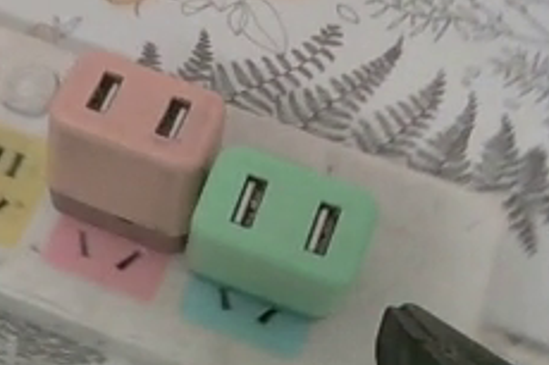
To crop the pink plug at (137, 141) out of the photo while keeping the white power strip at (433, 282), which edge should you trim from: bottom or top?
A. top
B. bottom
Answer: A. top
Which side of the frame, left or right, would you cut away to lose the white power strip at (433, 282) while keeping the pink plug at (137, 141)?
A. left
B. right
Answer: B. right
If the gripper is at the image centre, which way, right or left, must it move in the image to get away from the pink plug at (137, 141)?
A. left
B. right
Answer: B. right
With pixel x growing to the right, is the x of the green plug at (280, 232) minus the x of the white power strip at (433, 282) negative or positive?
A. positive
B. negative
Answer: B. negative
